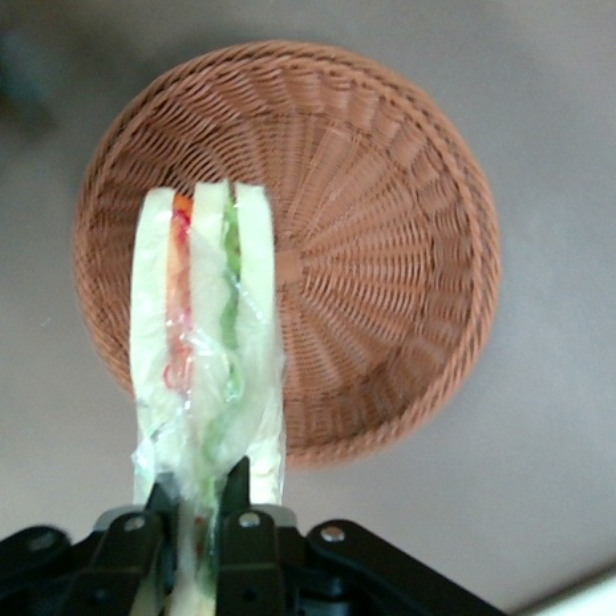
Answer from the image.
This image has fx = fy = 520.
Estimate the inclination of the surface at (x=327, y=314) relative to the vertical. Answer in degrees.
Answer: 89
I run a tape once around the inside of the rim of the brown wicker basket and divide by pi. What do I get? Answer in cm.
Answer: 26.5
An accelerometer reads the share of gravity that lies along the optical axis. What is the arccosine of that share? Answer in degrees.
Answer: 17
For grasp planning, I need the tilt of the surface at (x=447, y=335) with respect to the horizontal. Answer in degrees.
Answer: 62
